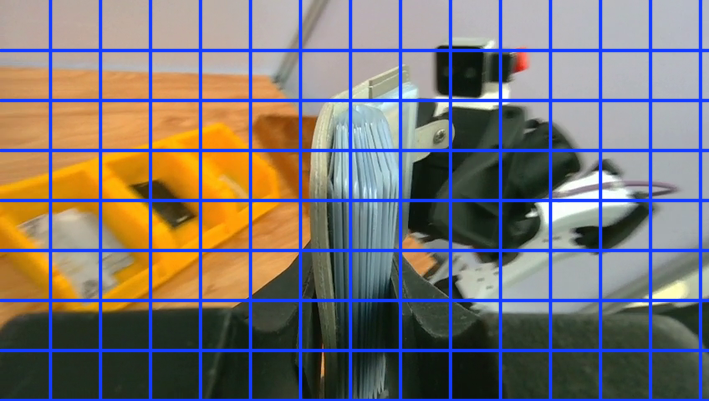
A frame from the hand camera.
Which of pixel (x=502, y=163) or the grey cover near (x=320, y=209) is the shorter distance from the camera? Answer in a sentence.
Checking pixel (x=502, y=163) against the grey cover near (x=320, y=209), the one with less depth is the grey cover near (x=320, y=209).

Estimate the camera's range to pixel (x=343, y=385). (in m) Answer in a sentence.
From where the picture was taken, pixel (x=343, y=385) is about 0.104 meters away.

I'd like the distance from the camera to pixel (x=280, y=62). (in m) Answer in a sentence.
Relative to the camera, pixel (x=280, y=62) sits at a depth of 1.063 meters.

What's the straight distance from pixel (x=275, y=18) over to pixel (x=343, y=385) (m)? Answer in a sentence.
The actual distance between pixel (x=275, y=18) and pixel (x=343, y=385) is close to 0.994 meters.

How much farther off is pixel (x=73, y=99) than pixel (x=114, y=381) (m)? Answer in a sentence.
Along the optical axis, pixel (x=73, y=99) is offset behind pixel (x=114, y=381) by 0.580 meters.

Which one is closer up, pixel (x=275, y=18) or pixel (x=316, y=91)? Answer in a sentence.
Pixel (x=275, y=18) and pixel (x=316, y=91) differ in depth, and the closer of them is pixel (x=275, y=18).

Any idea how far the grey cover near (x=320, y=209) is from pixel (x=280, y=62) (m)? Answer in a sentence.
The direct distance between the grey cover near (x=320, y=209) and pixel (x=280, y=62) works out to 1.089 meters.

